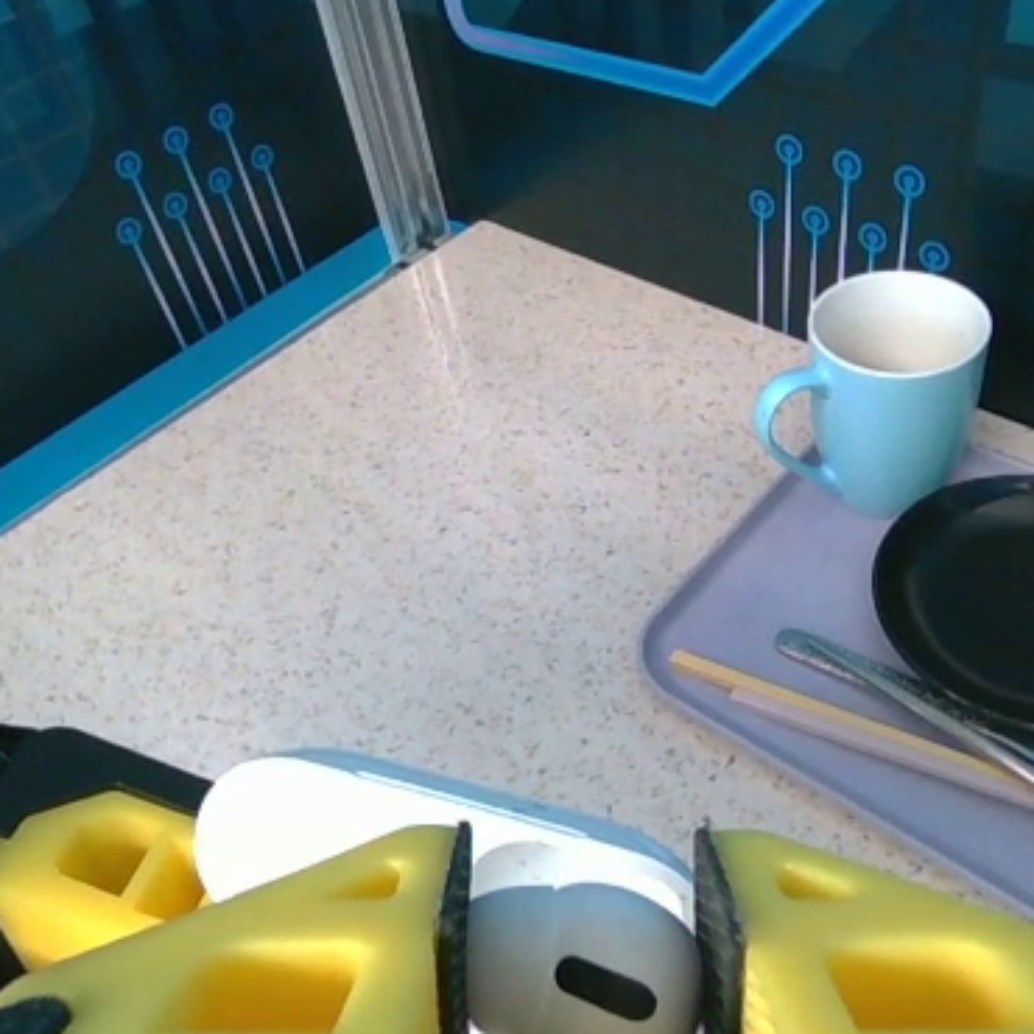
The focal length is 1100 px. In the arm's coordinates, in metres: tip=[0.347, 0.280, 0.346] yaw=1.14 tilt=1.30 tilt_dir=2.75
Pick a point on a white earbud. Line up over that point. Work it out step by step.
White earbud: at (571, 987)
Where the gripper would land: (587, 884)
Error right in the picture ≈ -0.001 m
Error up in the picture ≈ -0.009 m
Picture right, in the arm's axes = (cos(yaw), sin(yaw)) = (cos(1.14), sin(1.14)) = (0.418, 0.909)
Picture up, in the arm's axes = (-sin(yaw), cos(yaw)) = (-0.909, 0.418)
Move = error right × picture right + error up × picture up = -0.001 × (0.418, 0.909) + (-0.009) × (-0.909, 0.418) = (0.008, -0.005) m
Goal = tip + move = (0.347, 0.280) + (0.008, -0.005) = (0.355, 0.275) m
Length of the move = √(0.008² + (-0.005)²) = 0.009 m
Lined up before moving (within 0.02 m)? 0.009 < 0.02, so yes
